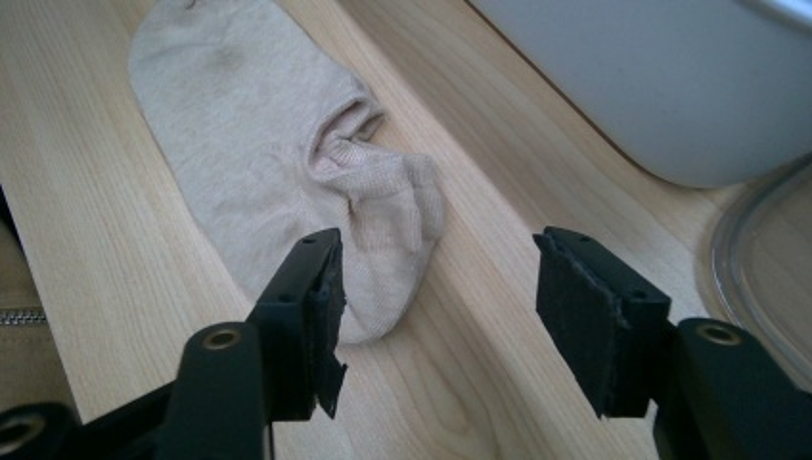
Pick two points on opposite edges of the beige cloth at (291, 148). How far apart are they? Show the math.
Actual span ~ 9.0 cm
Edge pixels: (203, 228), (364, 84)
Span in pixels = sqrt((364 - 203)**2 + (228 - 84)**2) = 216 px
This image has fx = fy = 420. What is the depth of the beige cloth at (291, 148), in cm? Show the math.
Depth = focal length * actual span / span in pixels = 420 * 9.0 / 216 = 17.5 cm
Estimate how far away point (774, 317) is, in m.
0.133
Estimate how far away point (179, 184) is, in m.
0.177
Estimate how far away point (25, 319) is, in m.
0.173
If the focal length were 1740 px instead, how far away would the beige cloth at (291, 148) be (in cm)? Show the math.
Depth = focal length * actual span / span in pixels = 1740 * 9.0 / 216 = 72.5 cm
